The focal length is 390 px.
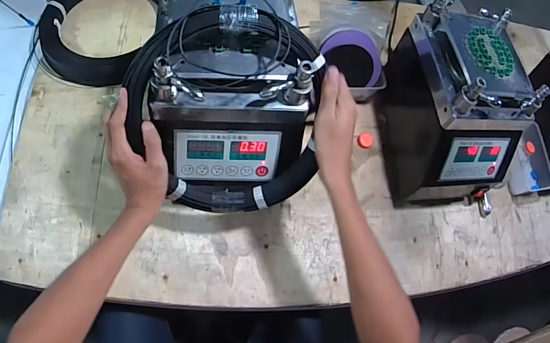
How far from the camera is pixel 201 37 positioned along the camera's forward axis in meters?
0.466

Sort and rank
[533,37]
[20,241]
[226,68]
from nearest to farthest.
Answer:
[226,68]
[20,241]
[533,37]

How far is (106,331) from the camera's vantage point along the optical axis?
61.4 cm

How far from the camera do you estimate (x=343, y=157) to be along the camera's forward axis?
498 millimetres

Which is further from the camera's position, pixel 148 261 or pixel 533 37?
pixel 533 37

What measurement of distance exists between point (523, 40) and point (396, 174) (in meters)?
0.786

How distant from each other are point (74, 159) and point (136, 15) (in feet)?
1.253

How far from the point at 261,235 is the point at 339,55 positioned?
374mm

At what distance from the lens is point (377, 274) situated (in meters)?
0.466

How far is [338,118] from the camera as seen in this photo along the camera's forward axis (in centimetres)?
48.9

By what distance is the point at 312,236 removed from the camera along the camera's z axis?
0.691 metres

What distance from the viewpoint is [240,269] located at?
648mm

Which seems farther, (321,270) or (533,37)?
(533,37)

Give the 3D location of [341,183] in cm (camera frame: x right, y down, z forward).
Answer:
(8.6, 1.7, 48.9)

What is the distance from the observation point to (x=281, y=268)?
661 mm

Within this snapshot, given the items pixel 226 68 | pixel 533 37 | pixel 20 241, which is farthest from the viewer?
pixel 533 37

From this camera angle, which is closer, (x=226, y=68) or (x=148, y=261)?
(x=226, y=68)

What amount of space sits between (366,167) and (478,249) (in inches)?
12.57

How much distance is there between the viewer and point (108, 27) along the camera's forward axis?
2.525ft

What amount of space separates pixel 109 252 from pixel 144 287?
0.185 metres

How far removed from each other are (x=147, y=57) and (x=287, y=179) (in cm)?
26.2

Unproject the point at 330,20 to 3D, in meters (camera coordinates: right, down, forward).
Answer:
(0.121, -0.293, 0.723)

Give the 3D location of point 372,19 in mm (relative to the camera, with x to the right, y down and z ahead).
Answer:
(210, -294, 719)
